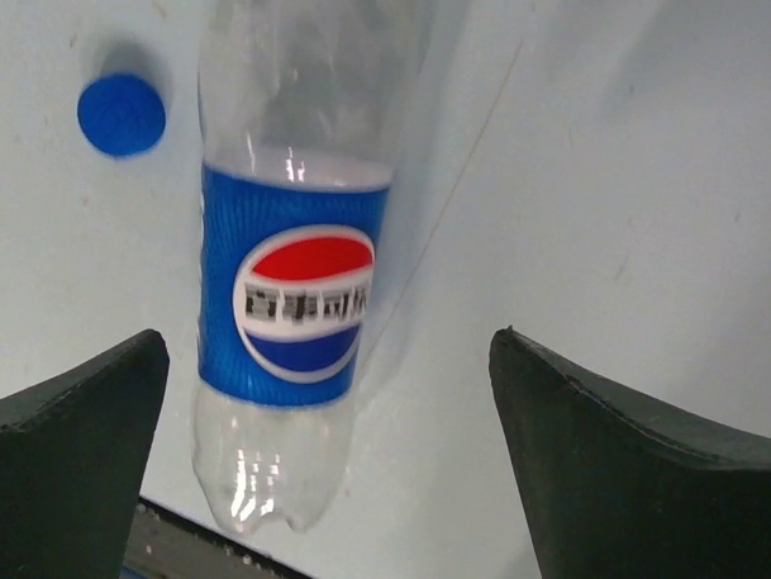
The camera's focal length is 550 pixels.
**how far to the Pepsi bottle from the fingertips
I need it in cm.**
10.2 cm.

